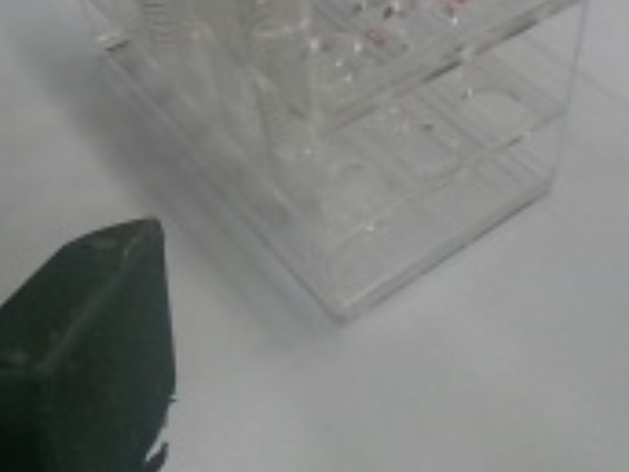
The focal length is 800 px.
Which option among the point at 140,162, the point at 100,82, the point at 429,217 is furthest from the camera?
the point at 100,82

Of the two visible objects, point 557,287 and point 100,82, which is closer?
point 557,287

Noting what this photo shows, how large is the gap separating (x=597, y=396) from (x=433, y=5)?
0.104m

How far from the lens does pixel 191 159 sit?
0.859 feet

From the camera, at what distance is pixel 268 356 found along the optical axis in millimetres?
211

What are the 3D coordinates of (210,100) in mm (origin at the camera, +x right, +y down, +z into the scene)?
(-30, -40, 243)

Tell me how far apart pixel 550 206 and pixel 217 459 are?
0.398 feet

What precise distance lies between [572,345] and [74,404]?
15.8 cm

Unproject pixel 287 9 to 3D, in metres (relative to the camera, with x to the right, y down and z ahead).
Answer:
(-0.006, -0.051, 0.185)

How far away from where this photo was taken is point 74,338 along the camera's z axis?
78 millimetres

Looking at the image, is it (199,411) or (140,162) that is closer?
(199,411)

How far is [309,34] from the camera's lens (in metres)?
0.185

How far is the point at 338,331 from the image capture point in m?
0.214

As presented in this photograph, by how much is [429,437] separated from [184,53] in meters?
0.130

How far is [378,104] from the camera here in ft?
0.546

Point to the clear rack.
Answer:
(426, 184)

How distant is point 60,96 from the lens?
28.8cm

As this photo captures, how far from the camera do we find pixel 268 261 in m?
0.232
